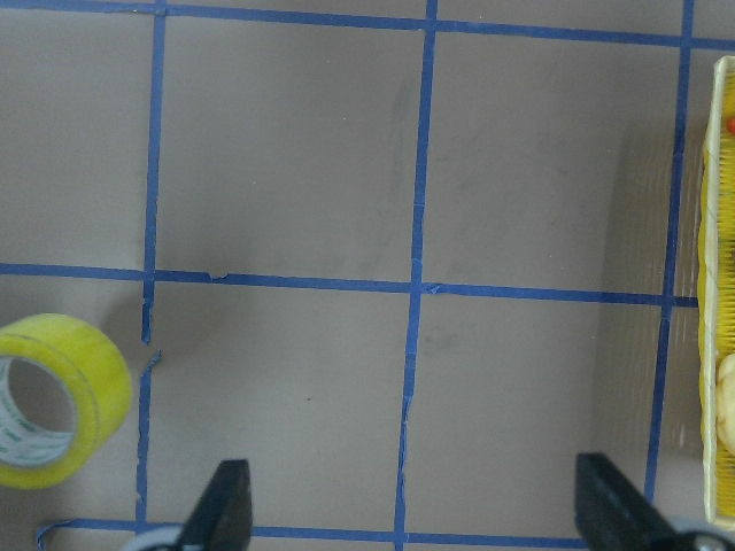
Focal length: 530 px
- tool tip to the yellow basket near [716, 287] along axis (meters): 0.27
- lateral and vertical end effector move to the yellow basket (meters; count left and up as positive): (-0.26, +0.02)
